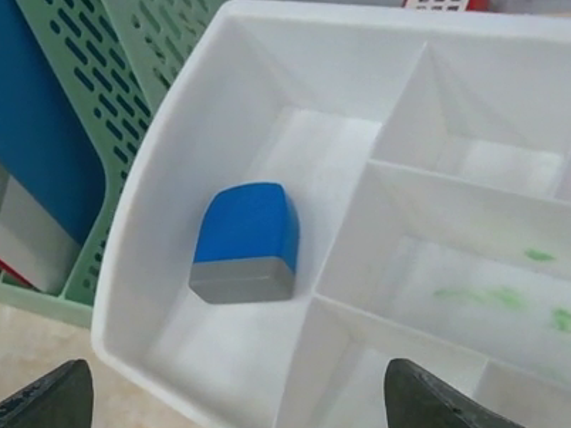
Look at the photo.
[request] Compared to the blue-and-grey eraser, does the white organizer at (570,184) lie to the left or the right in this wrist-camera image?
a. right b. left
[reply] a. right
[request] Is a gripper opening of 3.1 cm too small to fit around the blue-and-grey eraser?
a. Yes b. No
[reply] a. Yes
